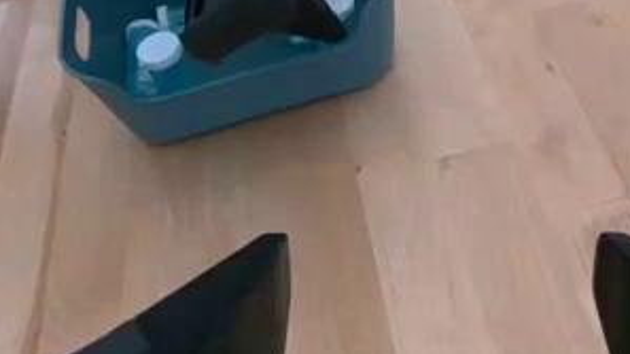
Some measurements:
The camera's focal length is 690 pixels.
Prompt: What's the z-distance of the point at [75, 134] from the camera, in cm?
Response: 48 cm

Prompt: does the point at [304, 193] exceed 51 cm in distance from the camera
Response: no

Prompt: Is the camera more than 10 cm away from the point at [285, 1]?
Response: yes

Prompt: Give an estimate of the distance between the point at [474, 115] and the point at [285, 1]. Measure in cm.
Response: 17 cm

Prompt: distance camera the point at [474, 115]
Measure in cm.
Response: 41 cm

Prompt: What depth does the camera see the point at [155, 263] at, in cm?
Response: 40 cm

